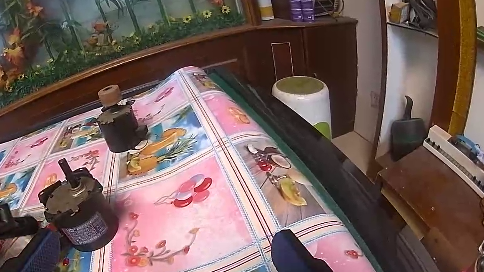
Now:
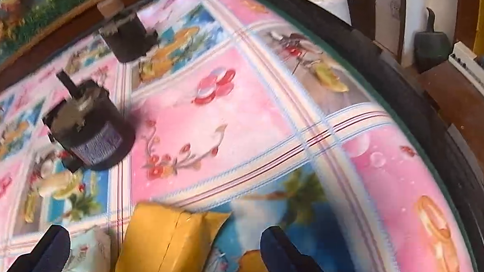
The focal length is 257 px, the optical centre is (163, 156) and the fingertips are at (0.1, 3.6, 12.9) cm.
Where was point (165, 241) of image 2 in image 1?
out of view
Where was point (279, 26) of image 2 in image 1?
[256, 139]
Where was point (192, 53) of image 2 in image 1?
[176, 155]
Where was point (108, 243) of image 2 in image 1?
out of view
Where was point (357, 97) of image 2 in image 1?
[313, 209]
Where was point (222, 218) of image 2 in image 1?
out of view
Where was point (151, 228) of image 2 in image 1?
out of view
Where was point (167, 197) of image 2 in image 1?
out of view
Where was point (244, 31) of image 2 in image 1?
[225, 141]
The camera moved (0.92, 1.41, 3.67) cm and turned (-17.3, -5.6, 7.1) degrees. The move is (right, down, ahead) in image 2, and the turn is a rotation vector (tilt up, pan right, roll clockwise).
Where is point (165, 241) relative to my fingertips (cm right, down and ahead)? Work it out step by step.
In image 1: out of view, so can't triangulate
Estimated depth ≈ 12.9 cm
Right of the camera = (x - centre x) * depth / focal length = (165 - 163) * 12.9 / 257 = 0.1 cm
Down from the camera = (y - centre y) * depth / focal length = (241 - 156) * 12.9 / 257 = 4.3 cm
From the fingertips = (right, down, depth) - fingertips = (0.1, 4.3, 12.9) - (0.1, 3.6, 12.9) = (0.0, 0.7, 0.0) cm
Between the fingers? yes
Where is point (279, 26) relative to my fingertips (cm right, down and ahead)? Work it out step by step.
In image 1: (256, 139)
Lens distortion: too large to triangulate
Estimated depth ≈ 21.4 cm
Right of the camera ≈ 11.5 cm
Down from the camera ≈ -12.9 cm
From the fingertips = (right, down, depth) - fingertips = (11.5, -12.9, 21.4) - (0.1, 3.6, 12.9) = (11.4, -16.5, 8.5) cm
Between the fingers? no
